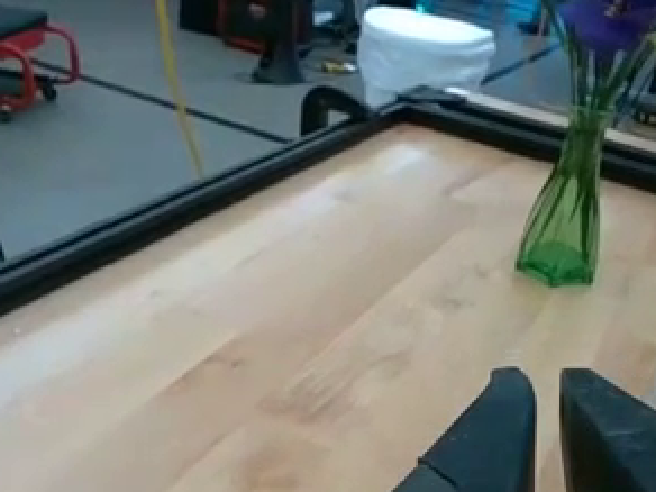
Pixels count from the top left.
<question>closer one? the point at (315, 23) / the point at (140, 138)</question>
<answer>The point at (140, 138).</answer>
<question>closest to cam between the point at (596, 457) and the point at (149, 176)?</question>
<answer>The point at (596, 457).</answer>
<question>The point at (138, 329) is how far from the point at (140, 138)?</question>
<answer>9.2 ft.</answer>
<question>what is the distance from camera to the point at (14, 55) minus the distance to the point at (138, 329)</question>
<answer>8.8 ft.</answer>
<question>Where along the depth axis is the point at (183, 414), counting from the camera?</question>
<answer>1.2 ft.</answer>
<question>So how far is the point at (315, 23) from the point at (149, 176)?</question>
<answer>6.9 ft.</answer>
